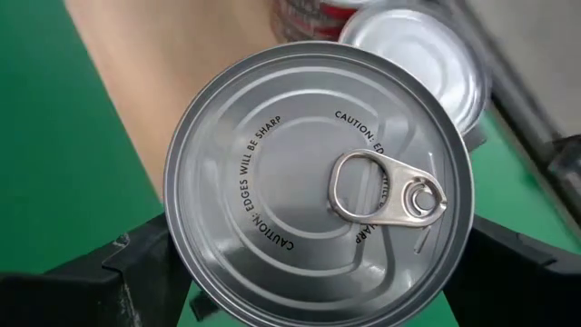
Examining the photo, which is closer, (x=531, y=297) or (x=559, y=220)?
(x=531, y=297)

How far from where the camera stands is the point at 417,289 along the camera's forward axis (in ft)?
0.24

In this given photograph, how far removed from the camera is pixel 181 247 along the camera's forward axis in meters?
0.07

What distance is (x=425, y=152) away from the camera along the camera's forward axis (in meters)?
0.08

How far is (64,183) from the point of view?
0.31 m

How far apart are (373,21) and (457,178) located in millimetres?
119

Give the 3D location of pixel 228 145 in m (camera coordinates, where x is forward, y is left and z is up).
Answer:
(0.082, 0.017, 0.005)

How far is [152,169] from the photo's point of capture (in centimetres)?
19.2

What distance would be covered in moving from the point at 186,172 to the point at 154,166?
0.13m

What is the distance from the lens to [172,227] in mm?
77

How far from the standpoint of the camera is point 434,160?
0.266 feet

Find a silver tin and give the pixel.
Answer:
(319, 182)

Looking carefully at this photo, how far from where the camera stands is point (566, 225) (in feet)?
1.17

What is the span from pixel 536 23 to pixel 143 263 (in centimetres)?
57.3

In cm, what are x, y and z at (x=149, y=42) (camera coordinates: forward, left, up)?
(21.3, 10.2, 8.8)

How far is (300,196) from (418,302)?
0.131 ft

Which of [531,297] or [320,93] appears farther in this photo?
[320,93]

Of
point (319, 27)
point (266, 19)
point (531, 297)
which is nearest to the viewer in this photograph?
point (531, 297)
